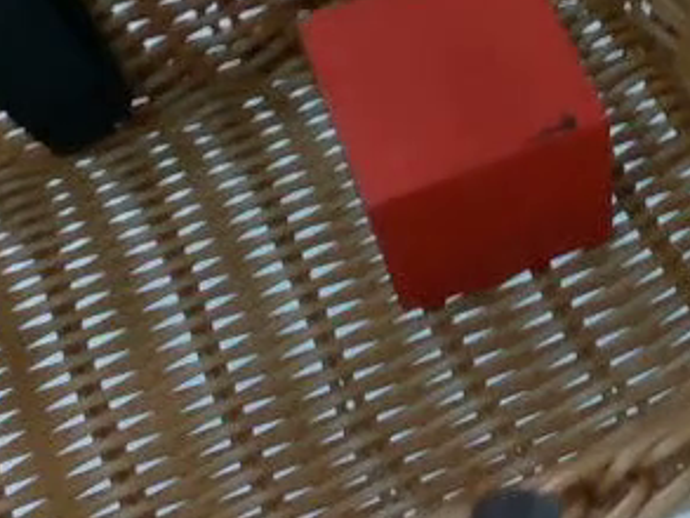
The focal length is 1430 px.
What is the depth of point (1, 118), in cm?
35.1
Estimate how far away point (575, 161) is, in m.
0.292
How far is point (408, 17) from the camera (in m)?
0.297
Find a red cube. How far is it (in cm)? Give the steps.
Position in the image: (462, 121)
Edges: (352, 169), (589, 78)
Size in pixels = sqrt((589 - 352)**2 + (169 - 78)**2) = 254 px
Physical size ~ 5.1 cm
Depth = focal length * physical size / size in pixels = 1430 * 5.1 / 254 = 28.7 cm
